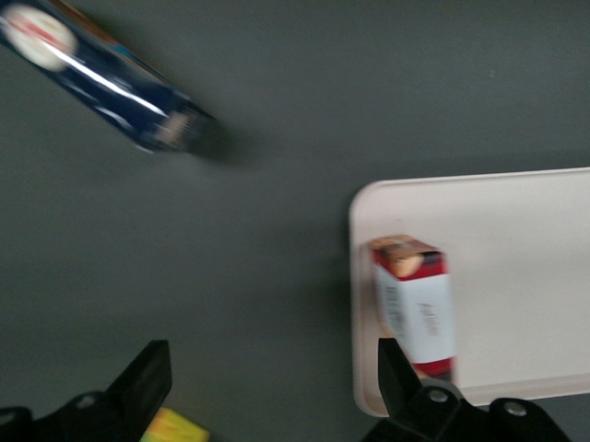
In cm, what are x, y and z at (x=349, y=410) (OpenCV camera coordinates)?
(5.8, 20.7, 39.9)

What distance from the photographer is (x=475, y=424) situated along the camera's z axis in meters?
0.097

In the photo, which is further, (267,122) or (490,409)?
(267,122)

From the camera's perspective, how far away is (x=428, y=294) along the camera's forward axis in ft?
0.889

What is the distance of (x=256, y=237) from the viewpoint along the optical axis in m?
0.350

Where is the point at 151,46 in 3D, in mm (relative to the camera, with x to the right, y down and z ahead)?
(-126, -155, 307)

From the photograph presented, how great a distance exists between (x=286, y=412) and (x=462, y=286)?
0.236 meters

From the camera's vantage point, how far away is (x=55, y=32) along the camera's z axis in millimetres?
213

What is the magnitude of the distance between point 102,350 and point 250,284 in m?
0.163

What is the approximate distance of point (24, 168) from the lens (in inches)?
12.50

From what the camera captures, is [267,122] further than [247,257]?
No

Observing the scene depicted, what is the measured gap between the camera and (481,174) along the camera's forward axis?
1.175 ft

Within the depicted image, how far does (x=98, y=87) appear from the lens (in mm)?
220

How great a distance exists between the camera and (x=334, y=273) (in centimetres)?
36.5

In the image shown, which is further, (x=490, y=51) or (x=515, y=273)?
(x=515, y=273)

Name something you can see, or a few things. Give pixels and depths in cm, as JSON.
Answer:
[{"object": "red cookie box", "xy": [415, 308], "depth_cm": 27.4}, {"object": "tray", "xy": [516, 230], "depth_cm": 37.3}]

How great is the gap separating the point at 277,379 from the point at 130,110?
298mm

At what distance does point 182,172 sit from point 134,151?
0.153ft
